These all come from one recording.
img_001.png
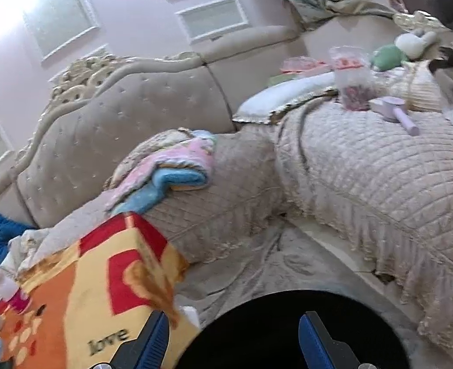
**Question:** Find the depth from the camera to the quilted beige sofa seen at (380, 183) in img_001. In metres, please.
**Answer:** 0.59 m

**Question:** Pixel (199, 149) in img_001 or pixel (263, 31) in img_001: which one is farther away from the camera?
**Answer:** Pixel (263, 31) in img_001

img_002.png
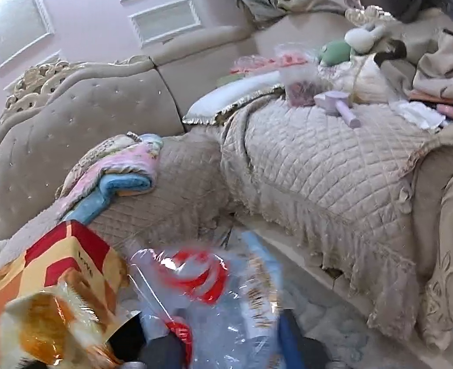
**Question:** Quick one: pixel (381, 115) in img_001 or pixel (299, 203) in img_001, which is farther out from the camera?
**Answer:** Pixel (299, 203) in img_001

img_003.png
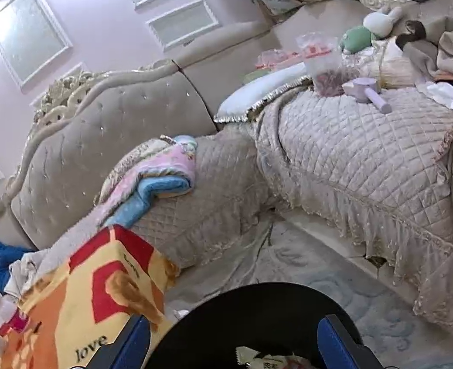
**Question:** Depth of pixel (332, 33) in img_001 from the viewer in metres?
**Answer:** 1.43 m

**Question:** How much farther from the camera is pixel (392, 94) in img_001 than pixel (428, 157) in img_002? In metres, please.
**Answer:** 0.47 m

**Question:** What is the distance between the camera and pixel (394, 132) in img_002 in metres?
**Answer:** 0.56 m

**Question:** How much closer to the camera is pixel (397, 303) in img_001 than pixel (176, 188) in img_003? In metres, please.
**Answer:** 0.43 m

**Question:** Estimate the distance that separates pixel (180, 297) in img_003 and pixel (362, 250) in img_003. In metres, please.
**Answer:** 0.74 m

